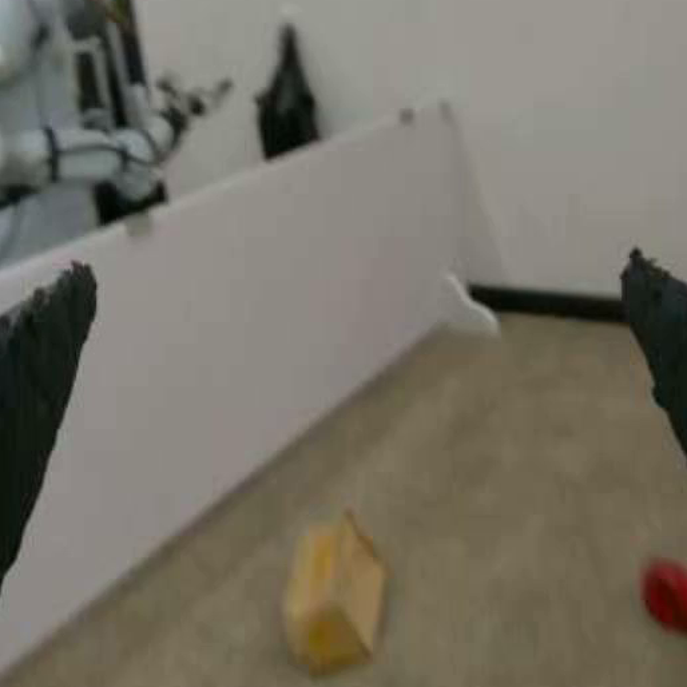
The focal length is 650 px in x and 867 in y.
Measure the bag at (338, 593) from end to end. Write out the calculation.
True size: about 13.1 cm
Opposite edges: (286, 589), (384, 598)
Size in pixels = sqrt((384 - 286)^2 + (598 - 589)^2) = 98 px
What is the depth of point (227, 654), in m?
0.853
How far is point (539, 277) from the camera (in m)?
1.504
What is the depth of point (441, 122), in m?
1.524
